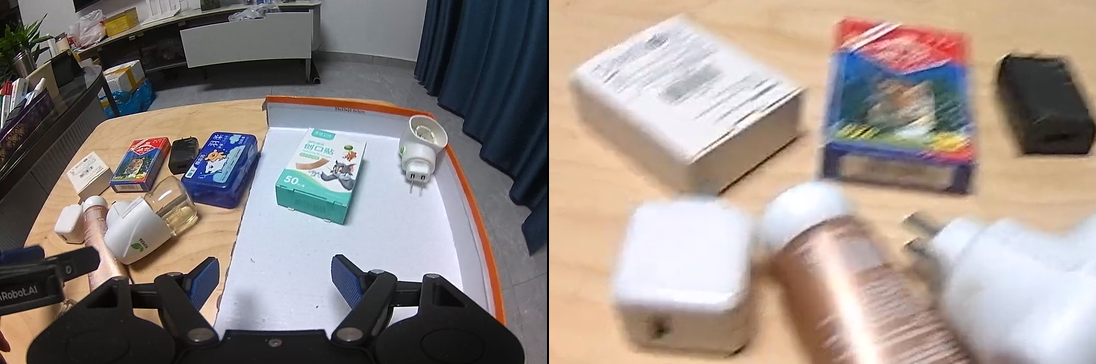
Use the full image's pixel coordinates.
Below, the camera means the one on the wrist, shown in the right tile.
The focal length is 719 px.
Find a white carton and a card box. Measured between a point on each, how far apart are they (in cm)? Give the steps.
White carton: at (688, 96), depth ≈ 25.0 cm
Card box: at (901, 110), depth ≈ 27.5 cm
Gap in the image plane ≈ 7.8 cm
Depth gap = 27.5 - 25.0 = 2.5 cm
Total distance = sqrt(gap in the image plane^2 + depth gap^2) = sqrt(7.8^2 + 2.5^2) = 8.2 cm
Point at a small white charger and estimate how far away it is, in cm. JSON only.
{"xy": [684, 273], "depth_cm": 19.8}
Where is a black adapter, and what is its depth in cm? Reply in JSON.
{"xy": [1043, 102], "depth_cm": 29.0}
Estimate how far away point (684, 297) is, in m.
0.193
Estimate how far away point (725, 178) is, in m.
0.252
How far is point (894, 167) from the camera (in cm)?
26.4
